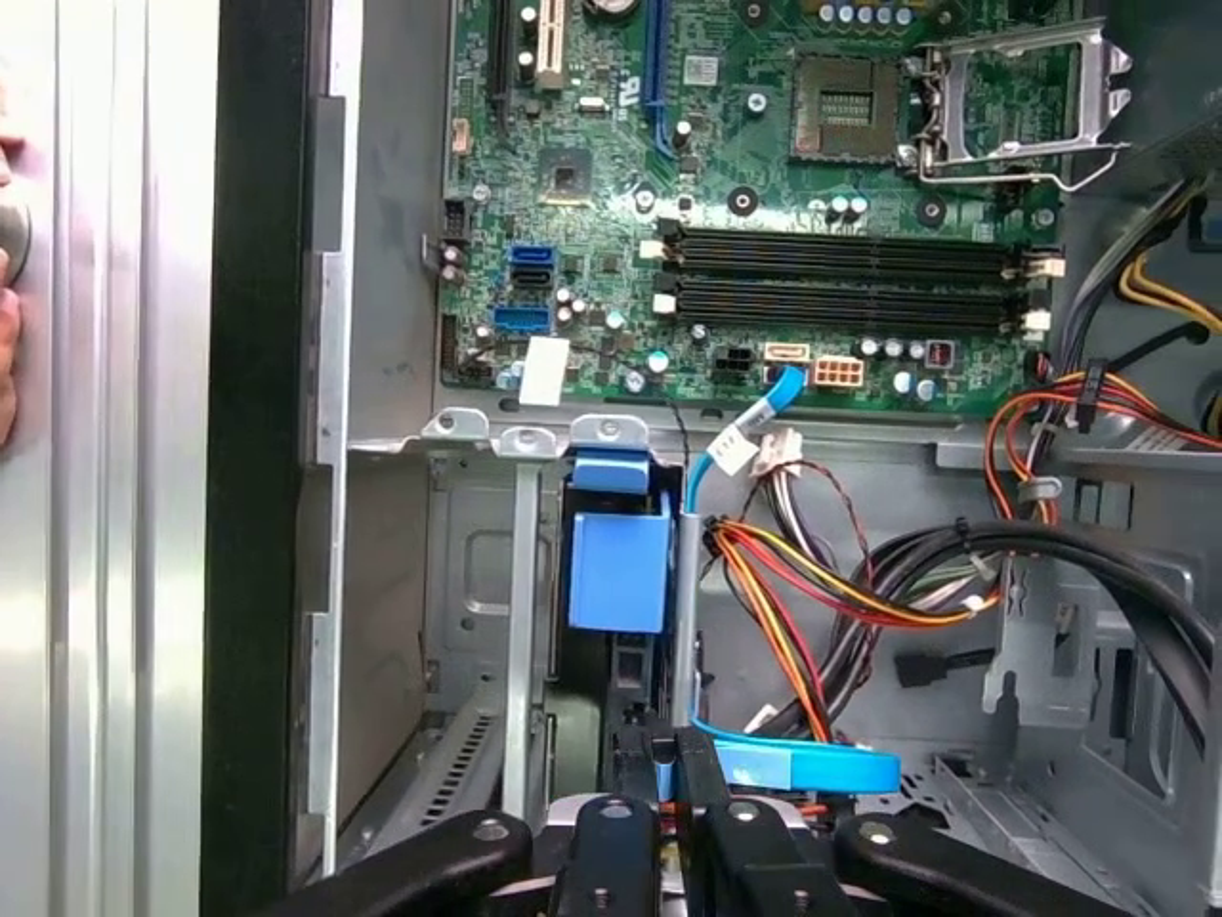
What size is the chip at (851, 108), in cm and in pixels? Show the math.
True size ≈ 4.0 cm
Opposite edges: (795, 106), (898, 111)
Size in pixels = sqrt((898 - 795)^2 + (111 - 106)^2) = 103 px
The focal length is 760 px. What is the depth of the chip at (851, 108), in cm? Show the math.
Distance = focal length * true size / size in pixels = 760 * 4.0 / 103 = 29.5 cm
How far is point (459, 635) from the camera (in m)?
0.325
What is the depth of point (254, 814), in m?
0.157
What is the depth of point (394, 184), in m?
0.254
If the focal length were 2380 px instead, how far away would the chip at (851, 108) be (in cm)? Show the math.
Distance = focal length * true size / size in pixels = 2380 * 4.0 / 103 = 92.4 cm
